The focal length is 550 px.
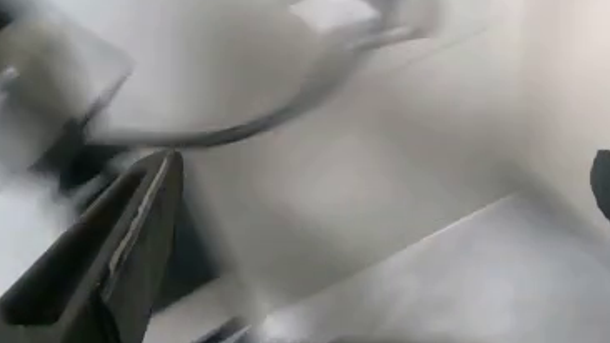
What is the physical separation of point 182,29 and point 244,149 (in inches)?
7.99

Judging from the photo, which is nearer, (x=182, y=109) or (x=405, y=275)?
(x=182, y=109)

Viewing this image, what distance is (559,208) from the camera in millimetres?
1004

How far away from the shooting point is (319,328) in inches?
39.03

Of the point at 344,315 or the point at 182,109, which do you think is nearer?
the point at 182,109

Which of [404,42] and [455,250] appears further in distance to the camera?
[455,250]

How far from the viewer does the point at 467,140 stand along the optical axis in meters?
0.934

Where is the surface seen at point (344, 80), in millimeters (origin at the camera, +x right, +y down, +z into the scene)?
(58, -132, 794)

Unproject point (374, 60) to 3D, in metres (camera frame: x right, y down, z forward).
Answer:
(0.101, -0.160, 0.787)

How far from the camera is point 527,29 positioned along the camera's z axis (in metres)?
0.788

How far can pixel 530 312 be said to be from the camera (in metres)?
0.882

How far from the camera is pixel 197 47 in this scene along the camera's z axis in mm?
707

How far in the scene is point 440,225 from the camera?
1044mm

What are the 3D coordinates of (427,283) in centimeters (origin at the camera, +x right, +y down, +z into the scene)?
(22.4, 20.5, 98.2)

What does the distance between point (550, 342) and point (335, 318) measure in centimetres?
36.9

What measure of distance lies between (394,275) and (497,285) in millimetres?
190

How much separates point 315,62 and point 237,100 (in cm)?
12.1

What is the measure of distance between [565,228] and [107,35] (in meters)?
0.818

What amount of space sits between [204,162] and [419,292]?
17.83 inches

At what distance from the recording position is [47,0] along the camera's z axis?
63.7 cm

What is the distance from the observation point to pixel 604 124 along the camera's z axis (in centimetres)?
70.8
